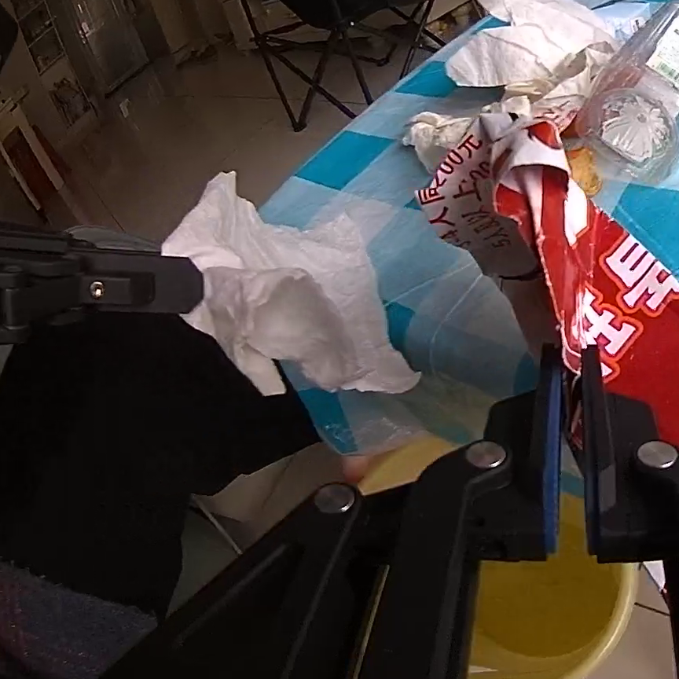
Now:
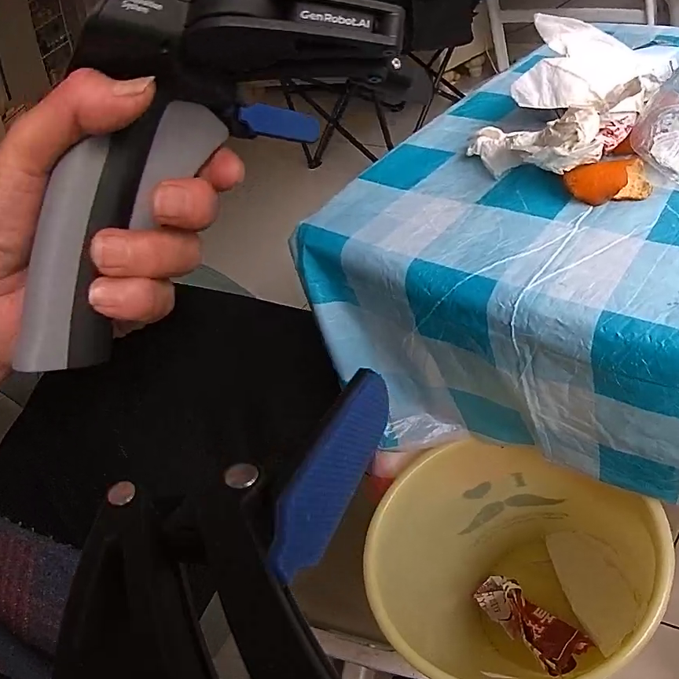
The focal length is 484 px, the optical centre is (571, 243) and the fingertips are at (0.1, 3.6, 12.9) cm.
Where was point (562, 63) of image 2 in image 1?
[504, 33]
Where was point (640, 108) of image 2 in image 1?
[585, 89]
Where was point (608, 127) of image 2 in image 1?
[545, 116]
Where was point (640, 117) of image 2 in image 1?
[585, 100]
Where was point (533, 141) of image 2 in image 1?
[463, 134]
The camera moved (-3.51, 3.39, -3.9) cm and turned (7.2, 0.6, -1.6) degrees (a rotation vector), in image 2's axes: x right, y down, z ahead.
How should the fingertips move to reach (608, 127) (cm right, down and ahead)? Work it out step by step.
Same point in image 1: (545, 116)
Lens distortion: small
Without the rotation = (545, 116) rotated by (-7.2, -0.6, 1.6) degrees = (543, 178)
Shift in x = 543 − 608 = -65 px
Pixels from centre = 543 − 571 = -28 px
Depth = (focal length × move right − pixels from centre × move ahead) ÷ shift = (484 × (-3.51) − (-28) × (-3.9)) ÷ (-65) = (-1698.84 − 109.2) ÷ (-65) = -1808.04 ÷ (-65) = 27.8 cm
Right of the camera ≈ 2.2 cm
Down from the camera ≈ -6.8 cm
From the fingertips = (right, down, depth) − fingertips = (2.2, -6.8, 27.8) − (0.1, 3.6, 12.9) = (2.1, -10.4, 14.9) cm
Would closing now pinch that exact spot? no
